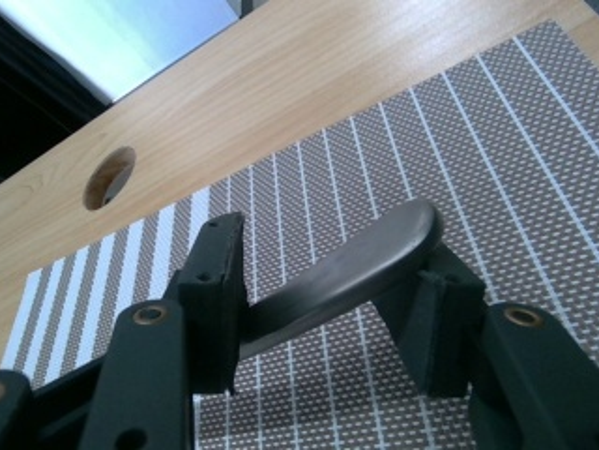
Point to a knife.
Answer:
(349, 272)

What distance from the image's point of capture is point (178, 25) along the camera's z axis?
5.079 ft

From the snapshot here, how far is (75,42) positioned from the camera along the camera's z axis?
5.190 feet

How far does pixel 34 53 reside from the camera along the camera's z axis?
1567 millimetres

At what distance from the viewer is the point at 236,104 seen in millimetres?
223

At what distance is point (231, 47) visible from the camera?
0.26 m

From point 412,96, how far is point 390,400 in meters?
0.11

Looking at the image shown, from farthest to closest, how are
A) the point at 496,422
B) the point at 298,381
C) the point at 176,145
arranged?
the point at 176,145 > the point at 298,381 > the point at 496,422

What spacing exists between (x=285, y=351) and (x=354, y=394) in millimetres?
28

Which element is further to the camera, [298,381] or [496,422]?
[298,381]

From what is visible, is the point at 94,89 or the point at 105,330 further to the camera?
the point at 94,89

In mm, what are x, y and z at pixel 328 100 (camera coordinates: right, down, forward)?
(13, -57, 186)

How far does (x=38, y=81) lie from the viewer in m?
1.64

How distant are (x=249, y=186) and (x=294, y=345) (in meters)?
0.08

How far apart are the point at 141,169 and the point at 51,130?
4.146 ft

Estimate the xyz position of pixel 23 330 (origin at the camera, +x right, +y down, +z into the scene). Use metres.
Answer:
(-0.159, 0.061, 0.225)

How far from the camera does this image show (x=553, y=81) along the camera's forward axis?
0.440ft

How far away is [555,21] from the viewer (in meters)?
0.14
